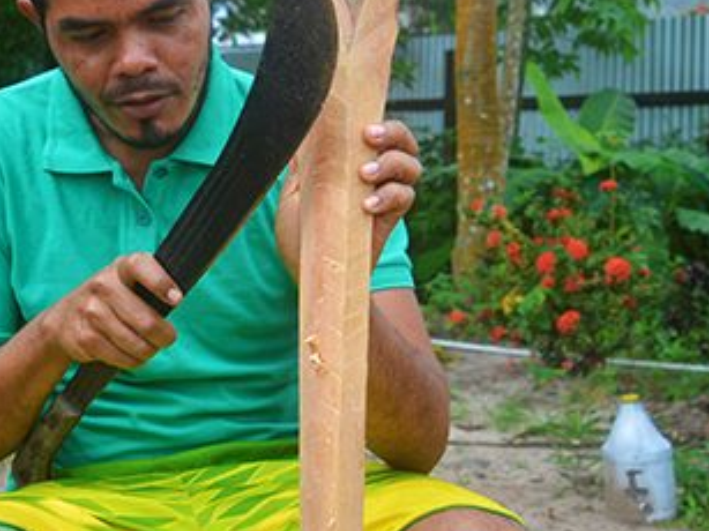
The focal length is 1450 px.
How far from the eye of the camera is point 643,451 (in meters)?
4.88

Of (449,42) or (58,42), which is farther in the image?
(449,42)

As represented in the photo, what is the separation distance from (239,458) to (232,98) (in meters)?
0.53

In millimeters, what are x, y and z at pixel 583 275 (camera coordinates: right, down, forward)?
(1040, 45, 6890)

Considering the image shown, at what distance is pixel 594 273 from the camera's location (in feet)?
22.7

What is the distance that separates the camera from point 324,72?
1.40 metres

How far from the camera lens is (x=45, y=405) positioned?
1950mm

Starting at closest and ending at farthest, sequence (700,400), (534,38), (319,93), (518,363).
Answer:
(319,93), (700,400), (518,363), (534,38)

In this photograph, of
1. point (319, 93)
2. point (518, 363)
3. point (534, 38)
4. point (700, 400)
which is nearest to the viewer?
point (319, 93)

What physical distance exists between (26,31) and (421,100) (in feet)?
13.4

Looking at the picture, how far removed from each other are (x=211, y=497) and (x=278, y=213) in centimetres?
43

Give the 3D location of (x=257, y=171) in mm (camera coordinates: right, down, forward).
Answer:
(-95, -92, 1426)

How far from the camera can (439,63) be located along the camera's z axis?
12963 millimetres

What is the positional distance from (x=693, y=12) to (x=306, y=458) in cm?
1079

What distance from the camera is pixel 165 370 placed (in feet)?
6.62

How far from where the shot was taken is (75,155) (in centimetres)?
202

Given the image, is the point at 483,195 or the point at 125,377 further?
the point at 483,195

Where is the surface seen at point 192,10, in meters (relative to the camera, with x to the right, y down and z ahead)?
(-0.21, -0.33, 1.88)

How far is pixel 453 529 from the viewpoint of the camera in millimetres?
1744

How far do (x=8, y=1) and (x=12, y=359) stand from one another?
8553 mm

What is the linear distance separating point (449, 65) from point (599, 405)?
6.30 meters

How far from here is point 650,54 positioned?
11.9m
